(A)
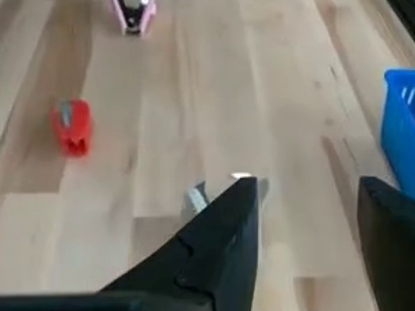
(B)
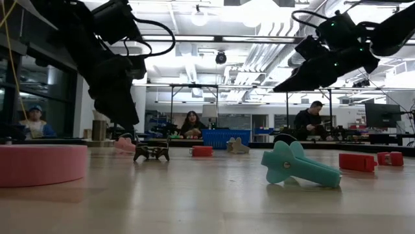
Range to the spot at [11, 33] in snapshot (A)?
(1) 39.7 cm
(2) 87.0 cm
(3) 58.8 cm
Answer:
(1) 39.7 cm
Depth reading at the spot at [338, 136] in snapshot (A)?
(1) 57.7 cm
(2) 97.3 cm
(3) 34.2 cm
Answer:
(3) 34.2 cm
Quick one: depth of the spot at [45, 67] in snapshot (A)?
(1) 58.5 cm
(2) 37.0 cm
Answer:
(2) 37.0 cm
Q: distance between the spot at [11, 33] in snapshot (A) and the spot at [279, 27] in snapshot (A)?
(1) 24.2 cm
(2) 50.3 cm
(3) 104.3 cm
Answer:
(1) 24.2 cm
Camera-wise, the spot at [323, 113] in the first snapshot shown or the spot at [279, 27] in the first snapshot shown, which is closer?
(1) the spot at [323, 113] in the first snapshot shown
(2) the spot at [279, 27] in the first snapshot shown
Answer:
(1) the spot at [323, 113] in the first snapshot shown
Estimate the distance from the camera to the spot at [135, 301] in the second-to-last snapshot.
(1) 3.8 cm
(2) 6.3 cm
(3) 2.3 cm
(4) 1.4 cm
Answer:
(1) 3.8 cm
